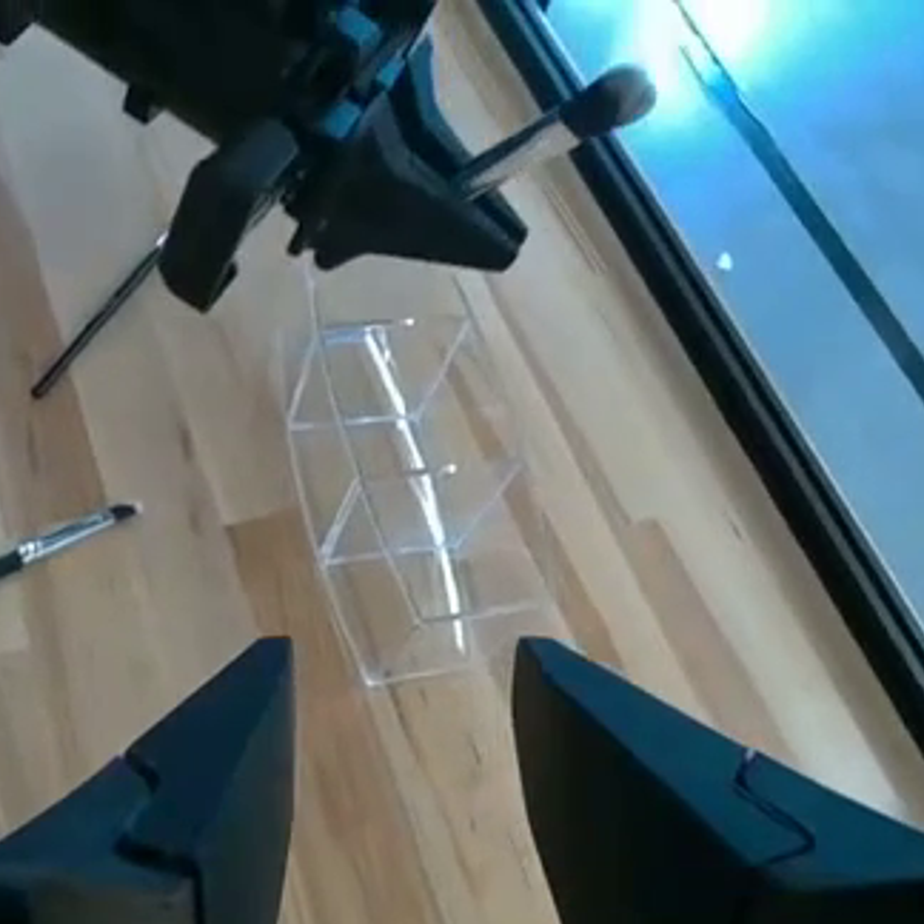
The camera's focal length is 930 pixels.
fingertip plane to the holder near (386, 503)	30.0 centimetres
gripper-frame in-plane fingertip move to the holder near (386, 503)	1.4 centimetres to the right; 8.6 centimetres down
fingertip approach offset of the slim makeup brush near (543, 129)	22.8 centimetres
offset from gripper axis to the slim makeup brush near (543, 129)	5.7 centimetres to the right; 6.8 centimetres up
